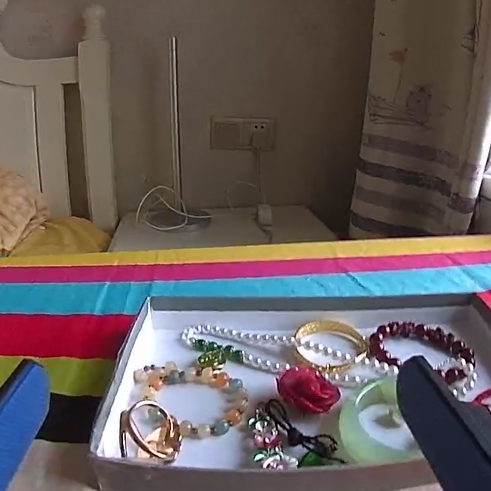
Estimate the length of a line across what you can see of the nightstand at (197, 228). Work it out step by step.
Physical span: about 51.0 cm
Edge pixels: (115, 232), (322, 222)
Span in the image = sqrt((322 - 115)^2 + (232 - 222)^2) = 207 px
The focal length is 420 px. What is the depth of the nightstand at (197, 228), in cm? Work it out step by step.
Depth = focal length * physical span / span in the image = 420 * 51.0 / 207 = 103.5 cm
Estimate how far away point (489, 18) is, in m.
0.507
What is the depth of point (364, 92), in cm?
109.1
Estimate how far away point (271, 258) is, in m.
0.483
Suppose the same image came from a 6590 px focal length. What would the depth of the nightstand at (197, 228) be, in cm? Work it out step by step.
Depth = focal length * physical span / span in the image = 6590 * 51.0 / 207 = 1623.6 cm
